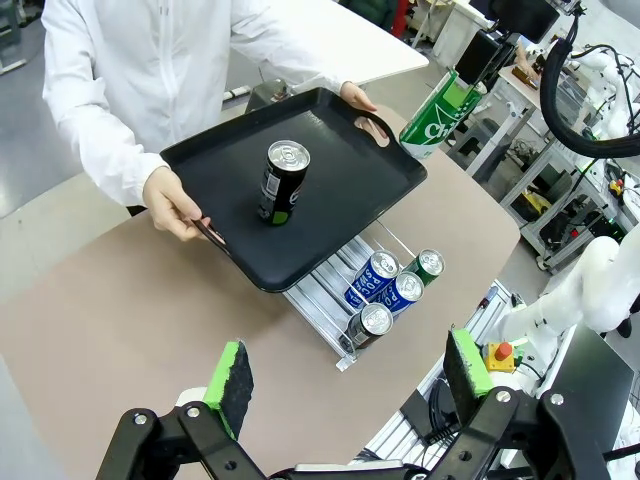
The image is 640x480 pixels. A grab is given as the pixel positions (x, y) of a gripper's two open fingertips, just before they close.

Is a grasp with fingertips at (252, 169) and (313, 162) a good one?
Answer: Yes

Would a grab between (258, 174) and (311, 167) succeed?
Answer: Yes

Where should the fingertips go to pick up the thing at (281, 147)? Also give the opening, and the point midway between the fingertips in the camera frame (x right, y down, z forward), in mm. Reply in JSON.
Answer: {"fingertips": [[258, 164], [312, 176]], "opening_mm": 74, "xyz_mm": [-45, -98, 473]}

